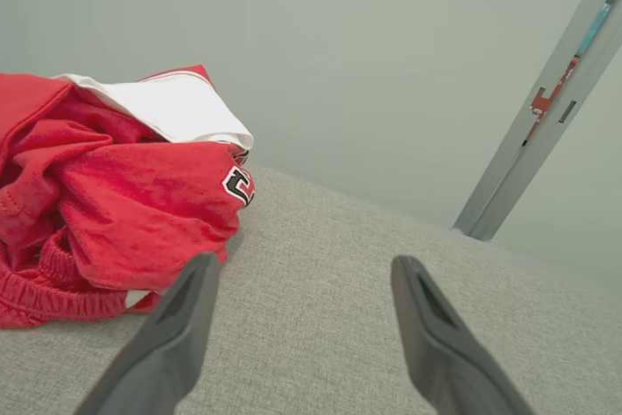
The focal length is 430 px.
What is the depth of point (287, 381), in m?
0.23
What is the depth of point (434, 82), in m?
0.65
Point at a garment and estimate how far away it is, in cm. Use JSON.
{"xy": [44, 212], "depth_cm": 21.6}
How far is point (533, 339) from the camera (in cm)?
32.4
